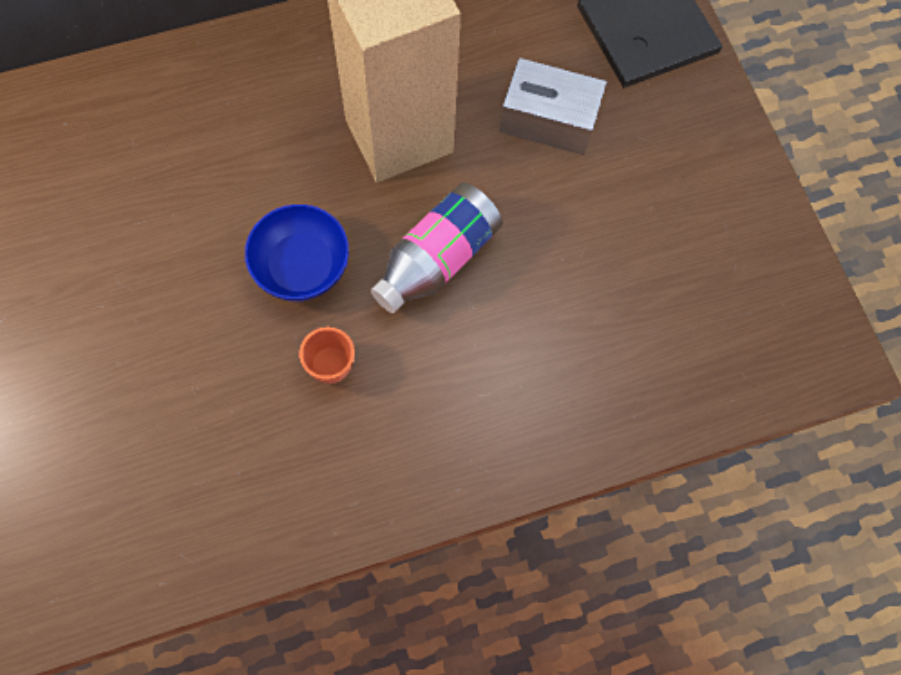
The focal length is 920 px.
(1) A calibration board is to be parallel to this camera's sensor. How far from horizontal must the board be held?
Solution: 19 deg.
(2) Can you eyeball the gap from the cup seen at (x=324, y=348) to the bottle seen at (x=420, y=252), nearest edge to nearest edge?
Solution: 47 millimeters.
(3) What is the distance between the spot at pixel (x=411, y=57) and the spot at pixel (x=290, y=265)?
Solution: 235 millimeters.
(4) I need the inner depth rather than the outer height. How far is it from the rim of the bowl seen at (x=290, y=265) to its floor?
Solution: 26 millimeters.
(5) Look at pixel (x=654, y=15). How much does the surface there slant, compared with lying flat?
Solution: 0 deg.
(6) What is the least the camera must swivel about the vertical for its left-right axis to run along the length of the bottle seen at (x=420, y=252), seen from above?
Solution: 47 deg.
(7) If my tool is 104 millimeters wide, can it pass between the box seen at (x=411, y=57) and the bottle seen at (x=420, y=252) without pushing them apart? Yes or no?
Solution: No.
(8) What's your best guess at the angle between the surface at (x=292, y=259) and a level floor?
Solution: 0 deg.
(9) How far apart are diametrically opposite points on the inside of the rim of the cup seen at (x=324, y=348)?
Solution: 43 millimeters.
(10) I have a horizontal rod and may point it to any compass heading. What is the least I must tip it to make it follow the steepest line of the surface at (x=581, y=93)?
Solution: 0 deg.
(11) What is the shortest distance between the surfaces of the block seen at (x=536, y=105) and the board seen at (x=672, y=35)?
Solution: 37 millimeters.
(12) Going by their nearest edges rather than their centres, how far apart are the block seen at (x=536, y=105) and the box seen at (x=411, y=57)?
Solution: 53 millimeters.
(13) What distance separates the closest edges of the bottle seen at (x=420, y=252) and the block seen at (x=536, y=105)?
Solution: 90 millimeters.
